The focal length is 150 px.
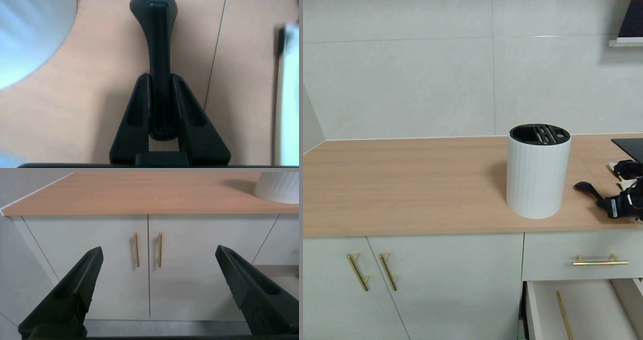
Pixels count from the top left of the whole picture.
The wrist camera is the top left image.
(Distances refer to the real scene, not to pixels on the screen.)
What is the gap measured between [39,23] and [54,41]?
2.0 centimetres

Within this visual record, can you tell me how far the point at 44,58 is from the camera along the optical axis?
0.142m

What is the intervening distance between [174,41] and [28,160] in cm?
15.9

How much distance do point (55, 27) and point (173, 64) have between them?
4.52 inches

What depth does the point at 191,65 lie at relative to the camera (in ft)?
0.439

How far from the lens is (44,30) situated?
0.134 metres

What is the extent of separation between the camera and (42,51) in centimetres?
13.9

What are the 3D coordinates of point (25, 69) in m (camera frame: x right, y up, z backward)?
(-0.109, 0.012, -0.134)

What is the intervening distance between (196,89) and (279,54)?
82 millimetres

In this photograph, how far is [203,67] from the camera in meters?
0.136

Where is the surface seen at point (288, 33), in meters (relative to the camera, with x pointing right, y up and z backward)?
(0.122, 0.043, -0.131)

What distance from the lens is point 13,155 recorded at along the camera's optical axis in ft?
0.406

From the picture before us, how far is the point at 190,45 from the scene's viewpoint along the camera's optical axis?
14.0 cm

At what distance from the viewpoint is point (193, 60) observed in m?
0.135
